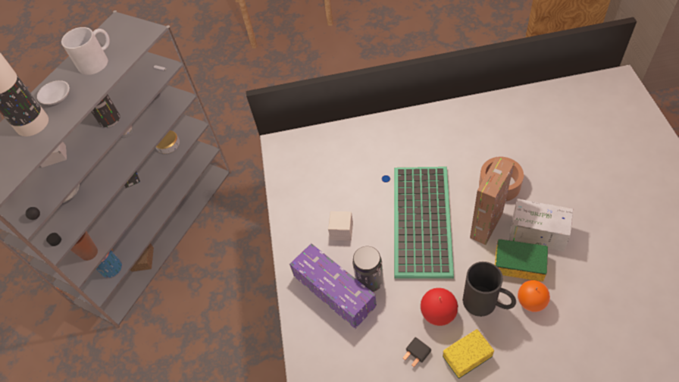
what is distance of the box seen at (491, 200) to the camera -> About 1.179 meters.
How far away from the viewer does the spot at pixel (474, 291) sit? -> About 1.147 meters.
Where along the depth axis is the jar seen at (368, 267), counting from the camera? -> About 1.199 meters.
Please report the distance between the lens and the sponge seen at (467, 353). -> About 1.151 meters.
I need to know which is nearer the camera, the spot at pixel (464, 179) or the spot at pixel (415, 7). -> The spot at pixel (464, 179).
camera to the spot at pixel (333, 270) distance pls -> About 1.256 meters.
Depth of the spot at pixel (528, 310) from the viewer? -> About 1.202 meters.
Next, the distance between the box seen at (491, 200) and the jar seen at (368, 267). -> About 0.284 meters.
